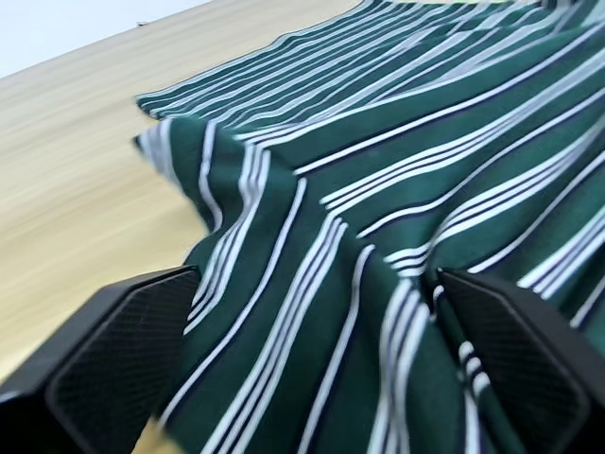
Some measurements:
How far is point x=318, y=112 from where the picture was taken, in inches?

7.8 inches

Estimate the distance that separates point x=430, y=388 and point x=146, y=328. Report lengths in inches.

2.9 inches

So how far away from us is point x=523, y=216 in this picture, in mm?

105 millimeters

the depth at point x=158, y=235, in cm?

14.0 centimeters

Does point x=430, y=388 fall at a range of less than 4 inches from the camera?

Yes

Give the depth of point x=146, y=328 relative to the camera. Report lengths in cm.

6.9 centimeters

